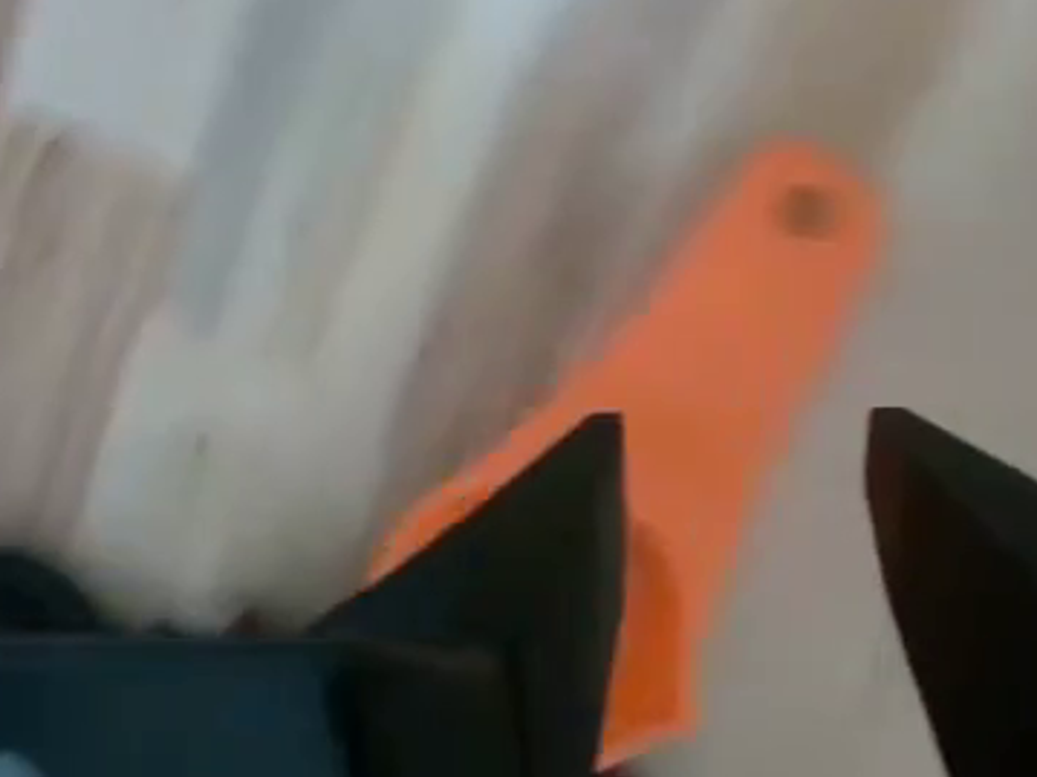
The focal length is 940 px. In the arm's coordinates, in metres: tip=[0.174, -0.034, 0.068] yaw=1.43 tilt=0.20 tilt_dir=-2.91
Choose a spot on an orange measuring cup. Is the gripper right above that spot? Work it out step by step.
Orange measuring cup: pixel (694, 411)
Where the gripper would land: (740, 339)
Offset right in the picture ≈ -0.008 m
Offset up in the picture ≈ -0.012 m
Picture right, in the arm's axes = (cos(yaw), sin(yaw)) = (cos(1.43), sin(1.43)) = (0.140, 0.990)
Picture up, in the arm's axes = (-sin(yaw), cos(yaw)) = (-0.990, 0.140)
Move = offset right × picture right + offset up × picture up = -0.008 × (0.140, 0.990) + (-0.012) × (-0.990, 0.140) = (0.011, -0.010) m
Goal = tip + move = (0.174, -0.034) + (0.011, -0.010) = (0.185, -0.044) m
Length of the move = √(0.011² + (-0.010)²) = 0.015 m
Lined up (within 0.02 m)? 0.015 < 0.02, so yes
